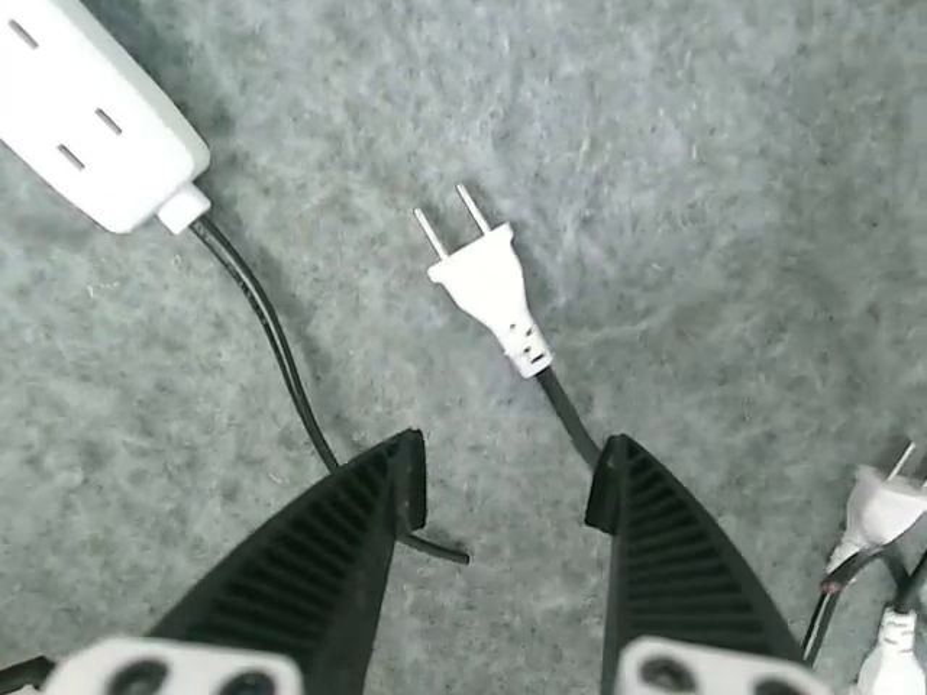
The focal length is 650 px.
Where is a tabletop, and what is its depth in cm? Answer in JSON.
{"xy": [753, 129], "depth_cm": 17.8}
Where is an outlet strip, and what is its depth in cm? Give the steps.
Location: (87, 118)
Opposite edges: (33, 169), (142, 69)
Span in pixels = √((142 − 33)² + (169 − 69)²) = 148 px
True span ≈ 3.3 cm
Distance = focal length × true span / span in pixels = 650 × 3.3 / 148 = 14.5 cm
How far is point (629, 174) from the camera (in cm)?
17.8
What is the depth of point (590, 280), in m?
0.185
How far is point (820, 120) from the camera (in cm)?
17.9
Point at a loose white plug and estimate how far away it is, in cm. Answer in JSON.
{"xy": [484, 283], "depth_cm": 17.3}
